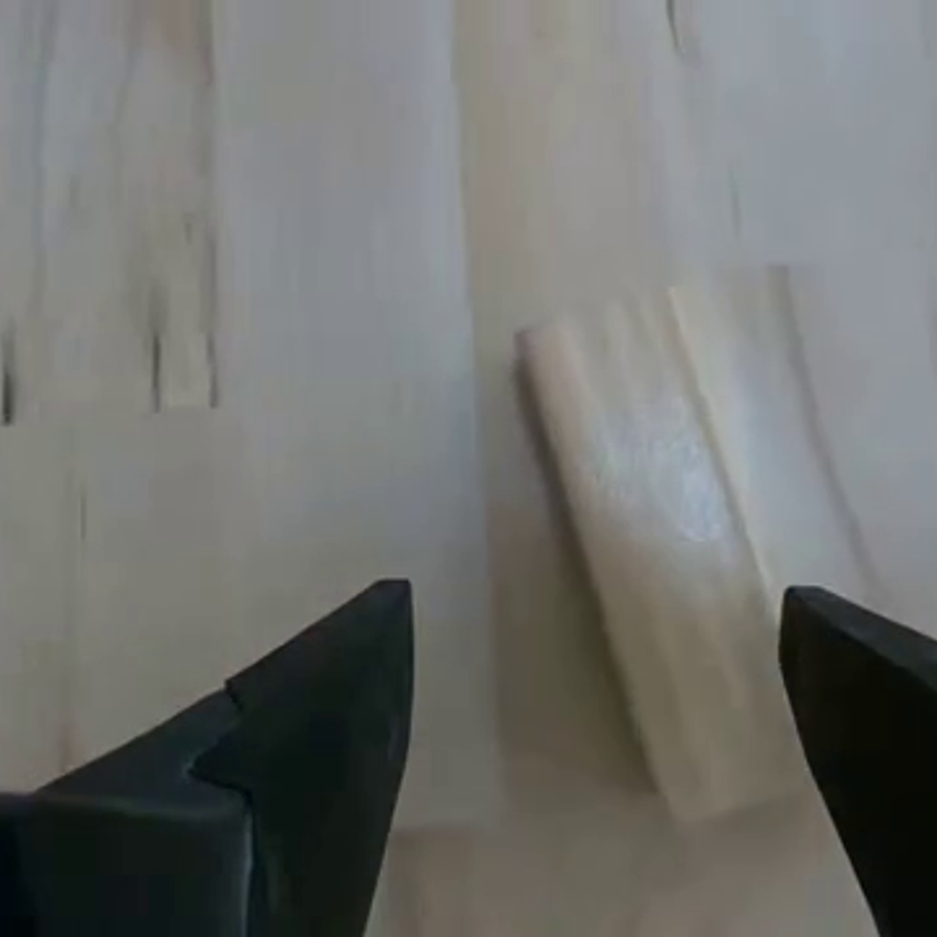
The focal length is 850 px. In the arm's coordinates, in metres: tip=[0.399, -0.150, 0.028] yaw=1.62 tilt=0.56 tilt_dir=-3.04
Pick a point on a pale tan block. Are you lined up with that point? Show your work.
Pale tan block: pixel (683, 545)
Spot straight below the gripper: (594, 624)
Offset right in the image ≈ 0.015 m
Offset up in the image ≈ 0.013 m
Image right, in the arm's axes = (cos(yaw), sin(yaw)) = (cos(1.62), sin(1.62)) = (-0.049, 0.999)
Image up, in the arm's axes = (-sin(yaw), cos(yaw)) = (-0.999, -0.049)
Move = offset right × image right + offset up × image up = 0.015 × (-0.049, 0.999) + 0.013 × (-0.999, -0.049) = (-0.014, 0.014) m
Goal = tip + move = (0.399, -0.150) + (-0.014, 0.014) = (0.385, -0.136) m
Length of the move = √((-0.014)² + 0.014²) = 0.01980 m
Lined up (within 0.02 m)? 0.01980 < 0.02, so yes
